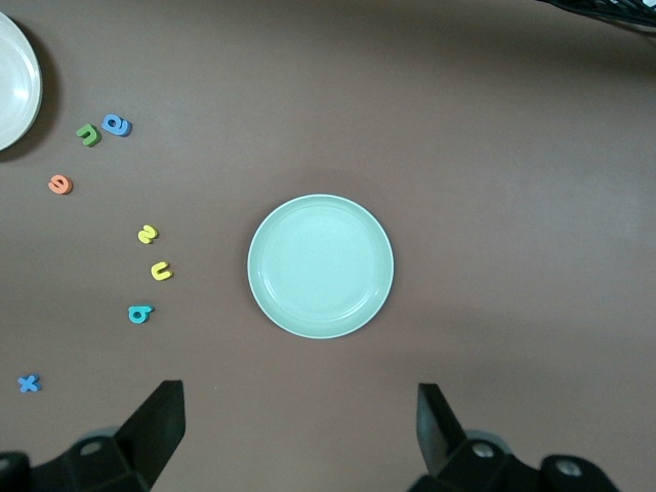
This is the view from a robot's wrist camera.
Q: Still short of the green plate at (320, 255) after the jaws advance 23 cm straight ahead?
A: Yep.
